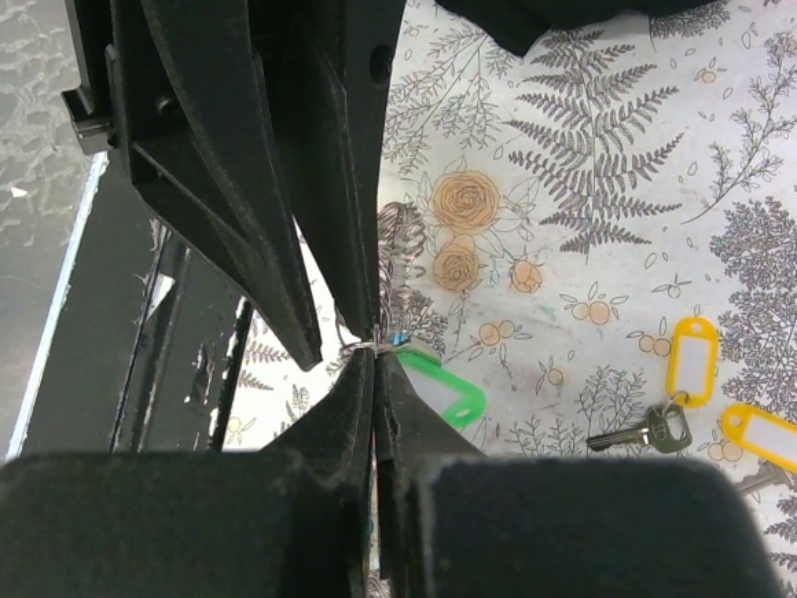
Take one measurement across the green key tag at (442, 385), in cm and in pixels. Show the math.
Real span ~ 5.5 cm
Edge pixels: (405, 351), (478, 419)
Apparent span = sqrt((478 - 405)**2 + (419 - 351)**2) = 100 px
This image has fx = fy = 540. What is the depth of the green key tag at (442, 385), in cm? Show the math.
Distance = focal length * real span / apparent span = 540 * 5.5 / 100 = 29.7 cm
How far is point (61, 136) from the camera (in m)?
0.37
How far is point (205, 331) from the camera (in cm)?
32.6
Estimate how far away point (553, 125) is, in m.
0.32
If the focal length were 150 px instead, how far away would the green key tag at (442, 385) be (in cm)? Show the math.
Distance = focal length * real span / apparent span = 150 * 5.5 / 100 = 8.2 cm
